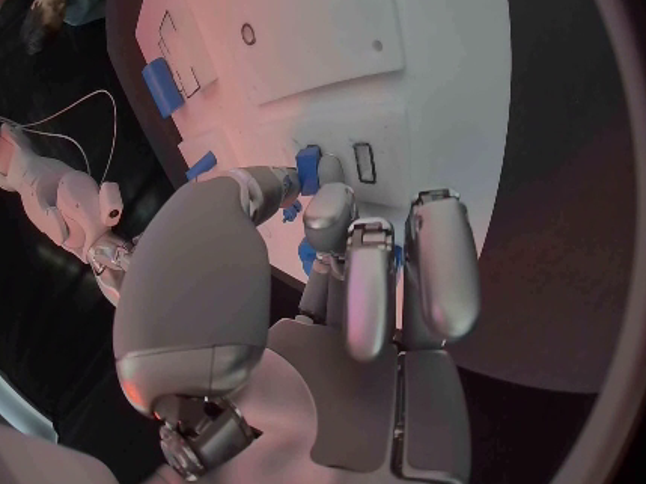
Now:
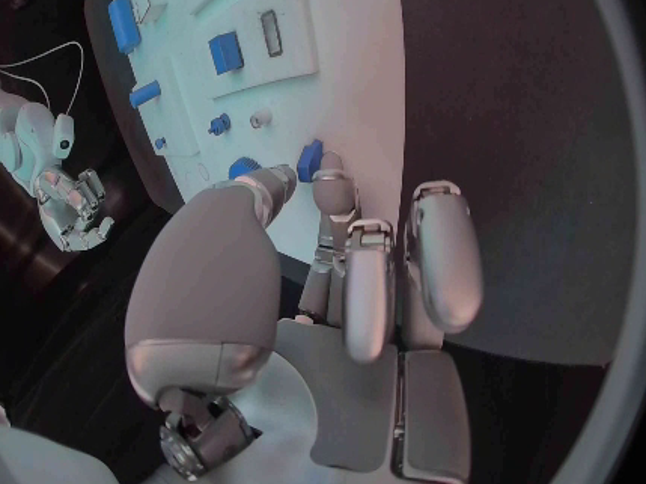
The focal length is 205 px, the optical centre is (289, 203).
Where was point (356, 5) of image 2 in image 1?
[458, 159]
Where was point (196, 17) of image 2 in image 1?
[261, 107]
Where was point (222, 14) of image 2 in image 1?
[300, 121]
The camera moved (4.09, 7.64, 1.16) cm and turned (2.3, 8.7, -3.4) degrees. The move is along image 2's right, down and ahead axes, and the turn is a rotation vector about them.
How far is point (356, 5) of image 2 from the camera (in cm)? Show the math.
Same point in image 1: (458, 159)
Lens distortion: too large to triangulate
Depth ≈ 8.8 cm
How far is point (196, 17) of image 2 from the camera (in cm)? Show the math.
Same point in image 1: (261, 107)
Lens distortion: too large to triangulate
Depth ≈ 14.5 cm
